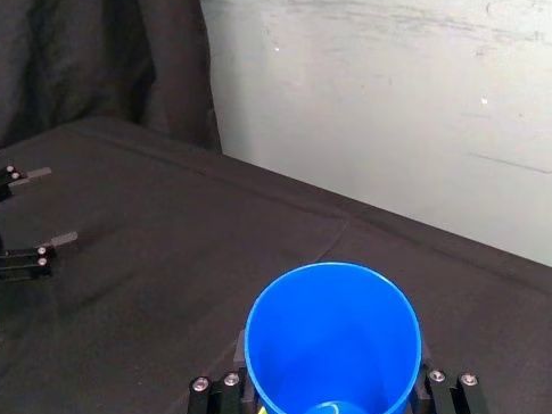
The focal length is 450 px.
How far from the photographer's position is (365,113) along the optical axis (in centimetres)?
78.5

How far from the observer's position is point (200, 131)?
0.853m

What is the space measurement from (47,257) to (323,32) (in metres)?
0.595

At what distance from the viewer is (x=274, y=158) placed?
1.015m

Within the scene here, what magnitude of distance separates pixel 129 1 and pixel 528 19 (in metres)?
0.627

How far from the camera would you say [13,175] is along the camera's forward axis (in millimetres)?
385

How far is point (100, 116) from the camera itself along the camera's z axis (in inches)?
32.70

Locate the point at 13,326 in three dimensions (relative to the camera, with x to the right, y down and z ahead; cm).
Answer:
(-24.3, 11.1, 42.7)

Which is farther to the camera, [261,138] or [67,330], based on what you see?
[261,138]

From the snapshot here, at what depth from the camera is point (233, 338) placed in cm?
38.8

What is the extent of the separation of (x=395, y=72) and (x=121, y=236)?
48.2 centimetres

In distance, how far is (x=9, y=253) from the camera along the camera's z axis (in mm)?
339

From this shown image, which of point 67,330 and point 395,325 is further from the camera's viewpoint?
point 67,330

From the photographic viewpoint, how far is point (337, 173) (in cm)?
90.5

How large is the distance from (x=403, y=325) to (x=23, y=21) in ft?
2.508

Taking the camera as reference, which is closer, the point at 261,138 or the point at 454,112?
the point at 454,112

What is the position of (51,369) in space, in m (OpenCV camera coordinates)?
(-0.186, 0.135, 0.383)

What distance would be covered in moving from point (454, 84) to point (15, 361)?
635 millimetres

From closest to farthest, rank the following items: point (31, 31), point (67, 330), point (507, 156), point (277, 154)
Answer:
point (67, 330), point (507, 156), point (31, 31), point (277, 154)

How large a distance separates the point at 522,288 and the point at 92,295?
0.409 m

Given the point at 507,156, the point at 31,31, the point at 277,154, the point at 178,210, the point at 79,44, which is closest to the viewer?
the point at 178,210

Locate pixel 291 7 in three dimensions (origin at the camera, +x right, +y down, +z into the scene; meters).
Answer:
(0.028, -0.352, 0.782)

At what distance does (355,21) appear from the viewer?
0.712m
